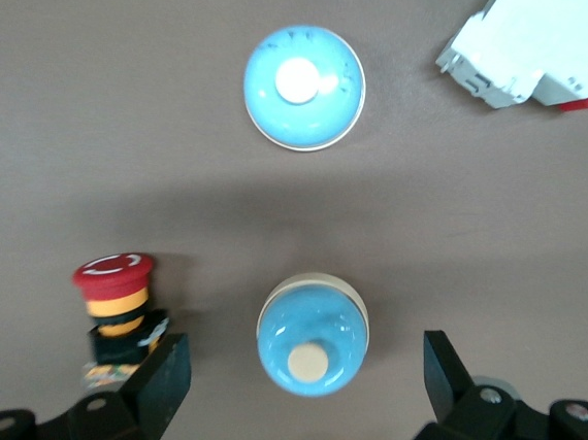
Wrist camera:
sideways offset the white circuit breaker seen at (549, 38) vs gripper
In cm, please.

right by 10.7 cm

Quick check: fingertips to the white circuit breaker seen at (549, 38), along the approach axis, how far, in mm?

25 mm

